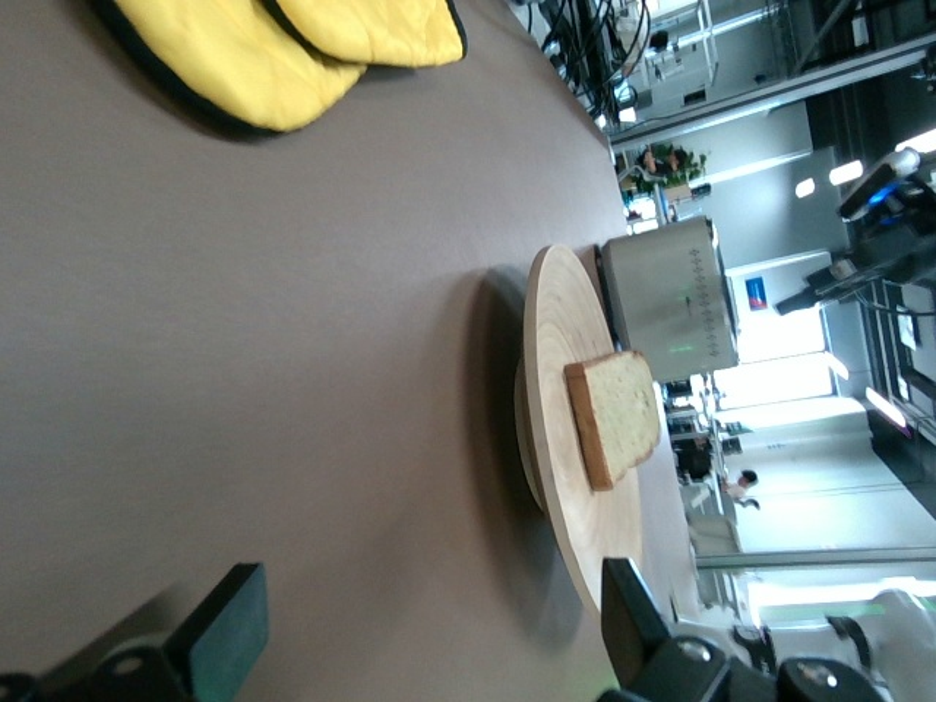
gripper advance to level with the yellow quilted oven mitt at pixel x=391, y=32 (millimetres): 114
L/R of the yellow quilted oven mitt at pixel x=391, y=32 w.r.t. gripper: left
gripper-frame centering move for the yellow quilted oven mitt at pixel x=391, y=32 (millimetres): left 27; up 203
